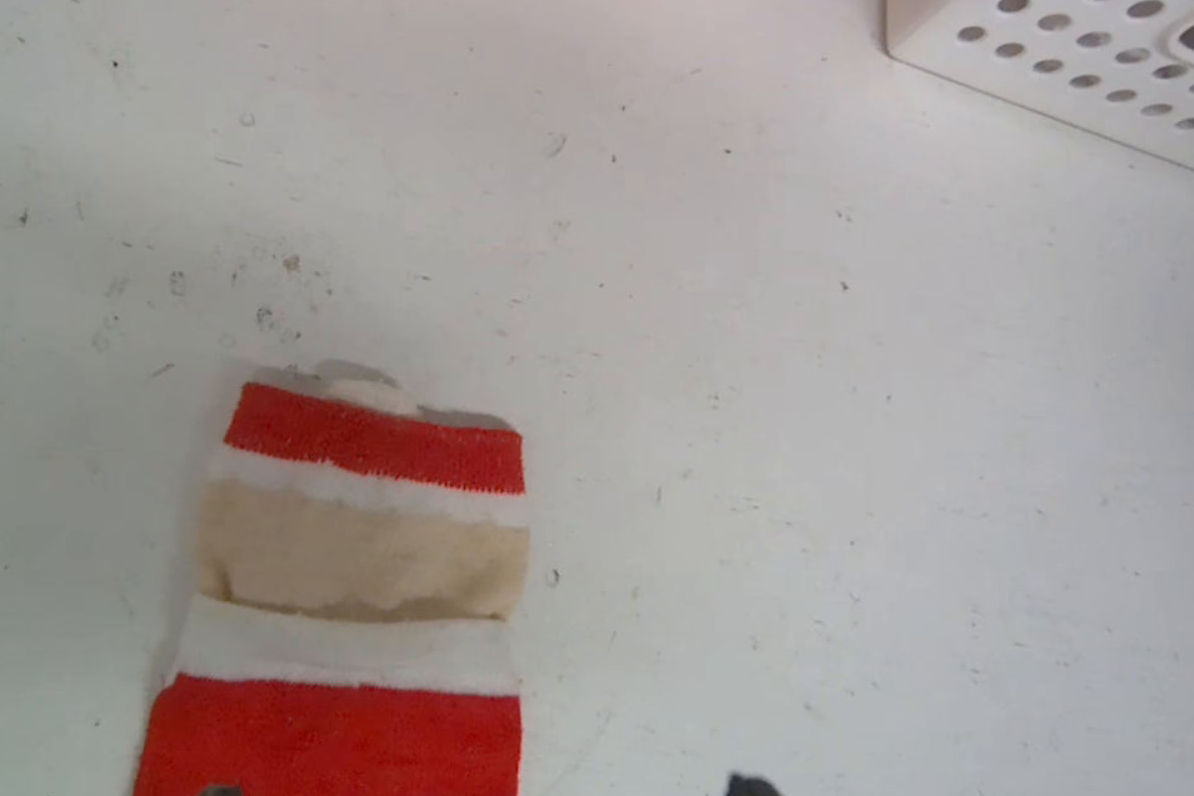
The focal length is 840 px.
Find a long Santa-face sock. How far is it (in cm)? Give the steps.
Pixel: (343, 701)
Endpoints: (146, 743), (519, 752)
Apparent size = sqrt((519 - 146)^2 + (752 - 743)^2) = 373 px
True size: about 8.0 cm
Depth = focal length * true size / apparent size = 840 * 8.0 / 373 = 18.0 cm
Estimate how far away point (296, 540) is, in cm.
18.7
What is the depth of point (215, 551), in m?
0.185
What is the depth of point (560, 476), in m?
0.216
